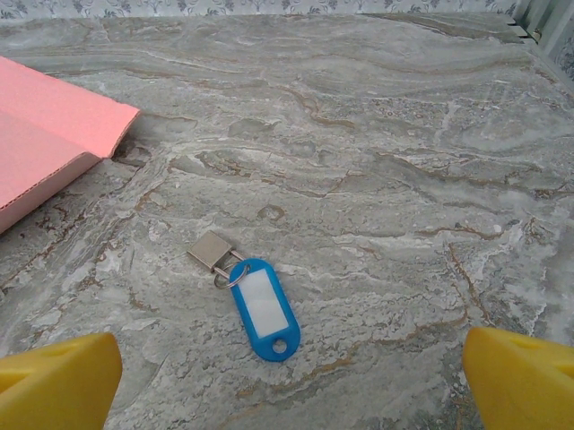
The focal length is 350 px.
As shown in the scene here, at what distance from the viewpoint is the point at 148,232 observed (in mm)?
190

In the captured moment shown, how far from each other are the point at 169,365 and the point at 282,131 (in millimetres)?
161

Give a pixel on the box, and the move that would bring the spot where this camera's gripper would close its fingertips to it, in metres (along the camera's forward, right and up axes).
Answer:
(49, 144), offset (0.142, -0.163, 0.083)

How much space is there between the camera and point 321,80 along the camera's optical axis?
282 millimetres

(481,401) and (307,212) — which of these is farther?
(307,212)

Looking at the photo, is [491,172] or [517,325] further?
[491,172]

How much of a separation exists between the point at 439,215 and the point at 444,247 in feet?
0.071

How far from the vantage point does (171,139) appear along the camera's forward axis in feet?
0.780

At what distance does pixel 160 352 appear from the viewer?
0.150 m

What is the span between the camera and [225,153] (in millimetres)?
228

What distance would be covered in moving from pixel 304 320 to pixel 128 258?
0.313ft

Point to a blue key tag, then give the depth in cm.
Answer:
[261, 309], 15.7 cm

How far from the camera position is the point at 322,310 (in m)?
0.162

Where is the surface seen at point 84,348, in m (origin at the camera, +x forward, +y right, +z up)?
(0.082, -0.048, -0.031)

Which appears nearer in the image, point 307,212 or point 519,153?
point 307,212

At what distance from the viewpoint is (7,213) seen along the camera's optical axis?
0.581 feet

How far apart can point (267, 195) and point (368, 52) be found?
0.190 meters

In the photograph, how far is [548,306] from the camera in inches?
6.36

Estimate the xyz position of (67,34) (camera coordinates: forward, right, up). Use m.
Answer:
(0.336, -0.214, 0.176)
